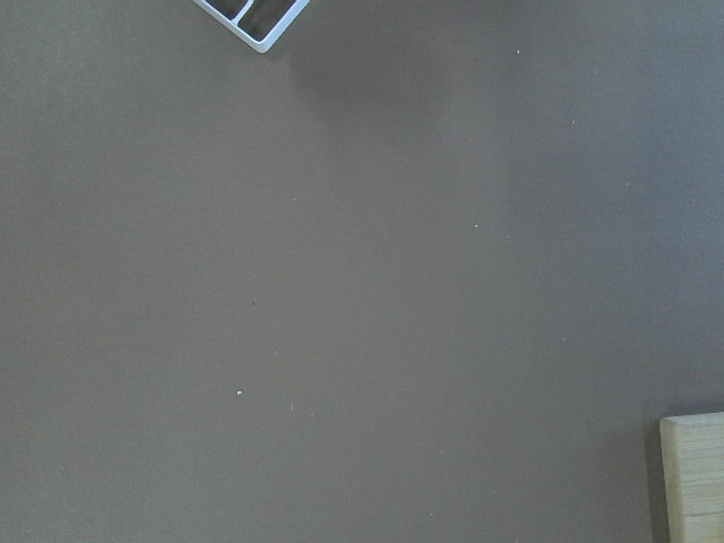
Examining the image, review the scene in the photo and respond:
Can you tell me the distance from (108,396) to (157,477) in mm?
64

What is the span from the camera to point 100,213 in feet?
1.196

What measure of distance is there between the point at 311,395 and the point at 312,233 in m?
0.112

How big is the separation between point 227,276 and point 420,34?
0.222 m

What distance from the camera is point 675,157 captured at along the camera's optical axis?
38.1 cm

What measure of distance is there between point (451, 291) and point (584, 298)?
0.094 metres

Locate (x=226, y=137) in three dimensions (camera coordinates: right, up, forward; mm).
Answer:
(-96, 97, 371)

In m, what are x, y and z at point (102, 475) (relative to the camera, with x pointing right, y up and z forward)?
(-0.175, -0.135, 0.352)

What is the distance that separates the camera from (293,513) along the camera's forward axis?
35.5 centimetres

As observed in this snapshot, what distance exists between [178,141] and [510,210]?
24.0cm

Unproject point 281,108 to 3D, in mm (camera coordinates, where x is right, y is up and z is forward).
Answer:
(-58, 118, 374)

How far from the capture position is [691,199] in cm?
37.9

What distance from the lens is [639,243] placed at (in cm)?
37.6

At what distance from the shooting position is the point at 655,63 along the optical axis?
0.384m

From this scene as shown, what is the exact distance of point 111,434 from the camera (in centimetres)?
35.5

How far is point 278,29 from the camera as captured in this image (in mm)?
375

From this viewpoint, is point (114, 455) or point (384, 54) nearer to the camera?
point (114, 455)

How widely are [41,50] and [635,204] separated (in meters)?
0.437

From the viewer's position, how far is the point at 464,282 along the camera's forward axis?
1.215ft
